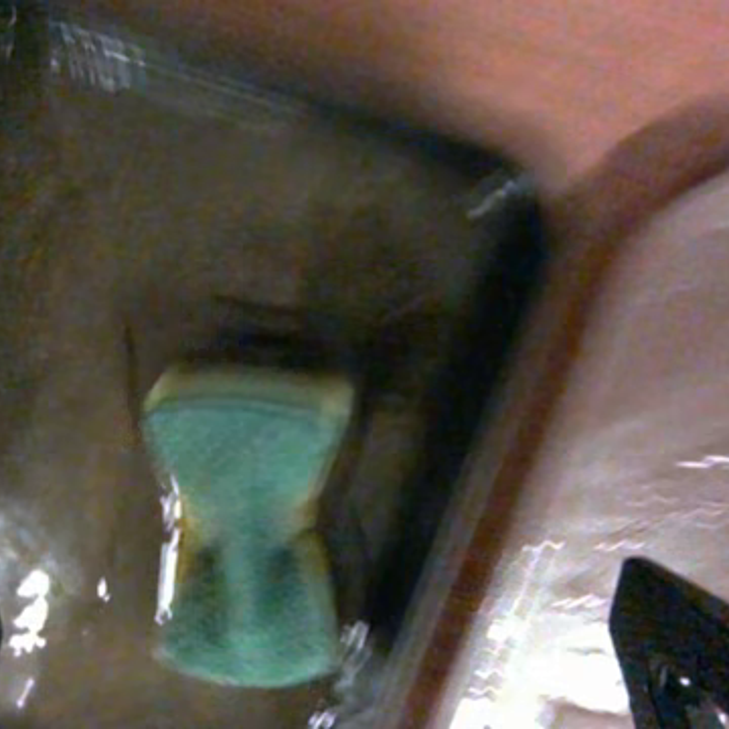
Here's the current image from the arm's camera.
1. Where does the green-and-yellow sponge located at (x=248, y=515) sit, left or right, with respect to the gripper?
The green-and-yellow sponge located at (x=248, y=515) is positioned to the gripper's left.
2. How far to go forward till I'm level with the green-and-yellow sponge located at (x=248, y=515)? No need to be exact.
Ignoring sideways offset, the green-and-yellow sponge located at (x=248, y=515) is ahead of the fingertips along the gripper's pointing direction by 8 cm.
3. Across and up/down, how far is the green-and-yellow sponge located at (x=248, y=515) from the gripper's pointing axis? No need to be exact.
The sideways and vertical offset from the gripper's axis to the green-and-yellow sponge located at (x=248, y=515) is 2 cm left and 5 cm down.
